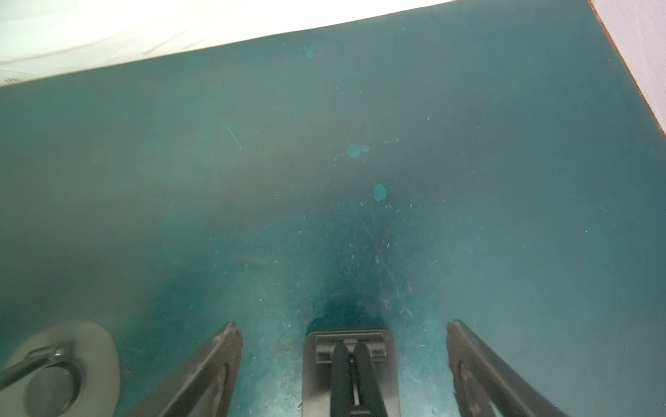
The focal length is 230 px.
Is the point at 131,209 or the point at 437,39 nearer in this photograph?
the point at 131,209

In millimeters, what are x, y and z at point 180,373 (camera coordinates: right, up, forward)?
(-46, -45, 66)

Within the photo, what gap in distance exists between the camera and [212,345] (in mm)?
77

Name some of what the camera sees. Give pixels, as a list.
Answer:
- black phone stand (351,372)

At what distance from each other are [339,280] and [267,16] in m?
0.253

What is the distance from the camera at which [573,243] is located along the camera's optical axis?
0.685 ft

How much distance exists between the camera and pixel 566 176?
222mm

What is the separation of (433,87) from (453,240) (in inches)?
5.65

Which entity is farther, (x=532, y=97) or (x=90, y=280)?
(x=532, y=97)

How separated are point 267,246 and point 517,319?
0.216m

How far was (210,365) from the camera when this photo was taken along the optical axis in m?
0.074

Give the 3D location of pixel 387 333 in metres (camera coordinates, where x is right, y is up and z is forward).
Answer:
(0.036, -0.097, 0.185)

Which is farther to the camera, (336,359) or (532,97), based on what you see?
(532,97)

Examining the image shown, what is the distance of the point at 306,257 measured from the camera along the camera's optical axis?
0.199 m

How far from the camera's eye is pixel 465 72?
0.242m

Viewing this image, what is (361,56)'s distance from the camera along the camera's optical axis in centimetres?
24.2

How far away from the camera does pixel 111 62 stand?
233 millimetres

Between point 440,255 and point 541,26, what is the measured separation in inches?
10.53
